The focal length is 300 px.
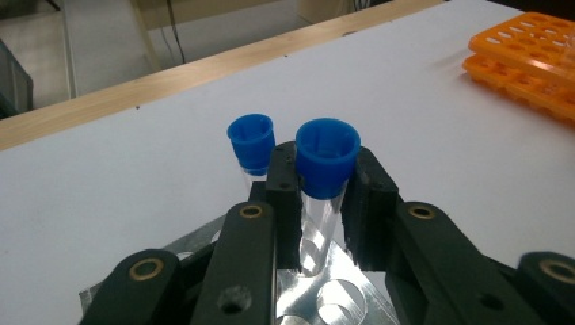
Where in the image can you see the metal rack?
(326, 305)

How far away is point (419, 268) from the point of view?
6.0 cm

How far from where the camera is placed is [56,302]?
0.186m

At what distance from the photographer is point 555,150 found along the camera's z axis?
0.871 feet

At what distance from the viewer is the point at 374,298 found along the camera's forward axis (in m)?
0.174

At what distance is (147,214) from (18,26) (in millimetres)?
3099

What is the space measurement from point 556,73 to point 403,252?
31.6 cm

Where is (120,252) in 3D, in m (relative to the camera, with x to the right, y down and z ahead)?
(-0.120, 0.064, 0.209)

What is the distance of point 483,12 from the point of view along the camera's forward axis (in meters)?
0.479

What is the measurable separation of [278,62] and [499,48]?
248 mm

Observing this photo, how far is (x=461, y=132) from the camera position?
0.287m

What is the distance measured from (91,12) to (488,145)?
314.2 cm

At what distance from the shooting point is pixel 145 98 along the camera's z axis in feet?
1.245

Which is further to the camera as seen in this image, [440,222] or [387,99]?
[387,99]

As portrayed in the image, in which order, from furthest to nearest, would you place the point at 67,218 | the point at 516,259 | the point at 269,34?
1. the point at 269,34
2. the point at 67,218
3. the point at 516,259

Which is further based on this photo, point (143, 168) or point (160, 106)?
point (160, 106)

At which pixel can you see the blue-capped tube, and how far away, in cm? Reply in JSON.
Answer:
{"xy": [326, 186], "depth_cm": 8.8}

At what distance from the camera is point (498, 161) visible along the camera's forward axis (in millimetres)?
259

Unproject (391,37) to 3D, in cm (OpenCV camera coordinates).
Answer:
(15.4, -18.6, 43.3)
